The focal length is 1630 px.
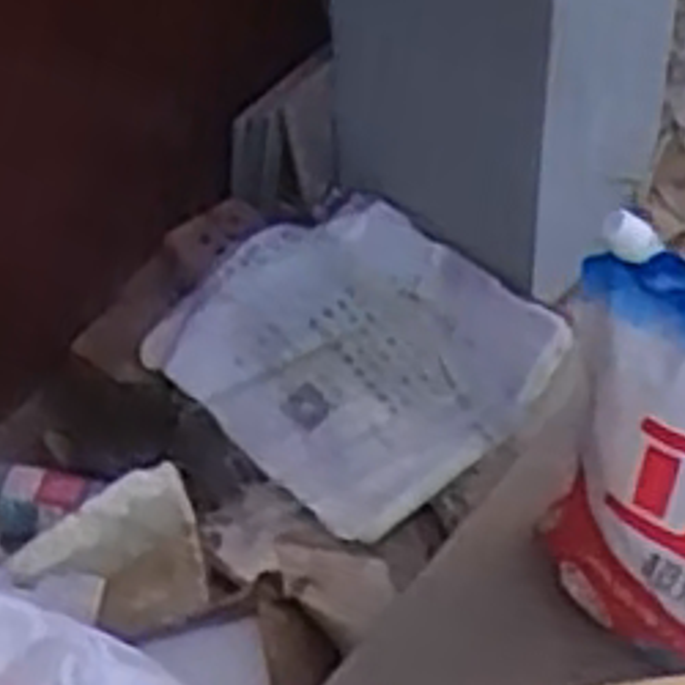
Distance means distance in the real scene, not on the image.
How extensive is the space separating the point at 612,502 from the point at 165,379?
2.627ft

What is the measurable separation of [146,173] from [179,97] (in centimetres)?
9.6

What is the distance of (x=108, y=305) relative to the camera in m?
1.82

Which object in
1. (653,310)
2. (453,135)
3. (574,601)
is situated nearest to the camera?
(653,310)

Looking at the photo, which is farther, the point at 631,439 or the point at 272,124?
the point at 272,124

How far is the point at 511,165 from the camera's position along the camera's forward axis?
1694 millimetres

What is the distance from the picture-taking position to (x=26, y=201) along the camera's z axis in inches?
72.27

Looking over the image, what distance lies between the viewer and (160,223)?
1822 millimetres

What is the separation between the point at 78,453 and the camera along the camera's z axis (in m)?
1.75

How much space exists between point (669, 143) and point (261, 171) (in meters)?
0.49

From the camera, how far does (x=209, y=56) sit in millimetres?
1753

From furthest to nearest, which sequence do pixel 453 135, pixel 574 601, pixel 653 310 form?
pixel 453 135 > pixel 574 601 > pixel 653 310

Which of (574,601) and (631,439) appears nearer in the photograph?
(631,439)

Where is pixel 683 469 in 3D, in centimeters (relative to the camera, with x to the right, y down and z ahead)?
(21.5, 8.1, 102.4)

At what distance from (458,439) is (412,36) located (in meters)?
0.43

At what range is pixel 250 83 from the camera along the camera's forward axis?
177.3cm

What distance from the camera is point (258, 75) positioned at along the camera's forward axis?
1.76 metres

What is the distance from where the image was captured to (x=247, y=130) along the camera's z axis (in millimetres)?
1793

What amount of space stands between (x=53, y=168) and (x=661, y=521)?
3.289 feet

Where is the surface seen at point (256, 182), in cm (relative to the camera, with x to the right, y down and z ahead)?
(-9.6, -18.0, 184.4)

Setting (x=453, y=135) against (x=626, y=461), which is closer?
(x=626, y=461)

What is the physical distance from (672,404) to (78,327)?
3.091ft

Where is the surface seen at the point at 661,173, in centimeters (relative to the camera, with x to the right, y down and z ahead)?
(37.9, -20.0, 191.1)
